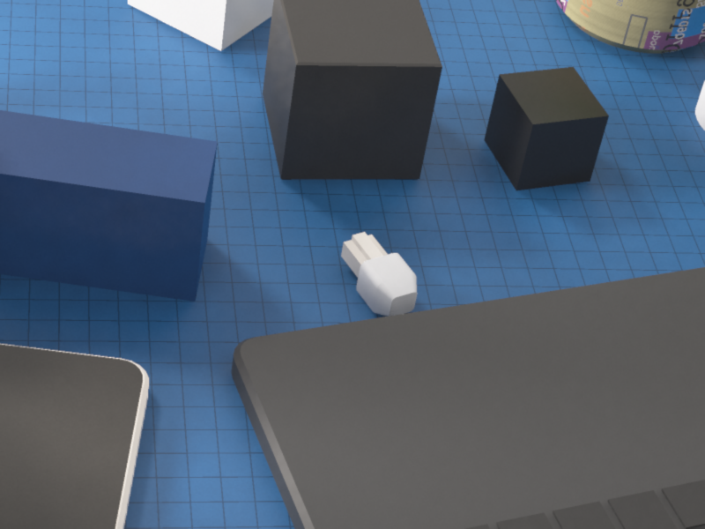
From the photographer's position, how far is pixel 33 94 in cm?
65.9

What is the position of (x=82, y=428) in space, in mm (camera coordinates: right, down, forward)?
(-83, 50, 524)

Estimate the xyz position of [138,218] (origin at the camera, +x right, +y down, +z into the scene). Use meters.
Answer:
(-0.070, -0.015, 0.562)

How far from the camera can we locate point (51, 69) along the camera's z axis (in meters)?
0.673

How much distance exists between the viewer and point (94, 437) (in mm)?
522

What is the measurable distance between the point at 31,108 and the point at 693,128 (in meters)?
0.267

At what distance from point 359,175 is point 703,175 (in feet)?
0.462

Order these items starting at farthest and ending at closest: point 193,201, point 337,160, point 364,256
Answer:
point 337,160 → point 364,256 → point 193,201

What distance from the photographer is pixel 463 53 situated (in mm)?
720

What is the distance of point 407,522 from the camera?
1.667 feet

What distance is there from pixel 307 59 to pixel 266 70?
0.063m

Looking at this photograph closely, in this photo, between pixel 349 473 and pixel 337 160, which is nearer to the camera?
pixel 349 473

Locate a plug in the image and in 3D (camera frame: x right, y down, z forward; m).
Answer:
(381, 276), at (0.010, 0.004, 0.585)

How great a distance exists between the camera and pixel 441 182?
2.140 feet

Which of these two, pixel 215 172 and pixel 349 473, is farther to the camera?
pixel 215 172

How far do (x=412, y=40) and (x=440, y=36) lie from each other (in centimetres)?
10.4

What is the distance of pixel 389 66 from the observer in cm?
61.2

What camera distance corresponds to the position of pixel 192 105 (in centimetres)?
66.8
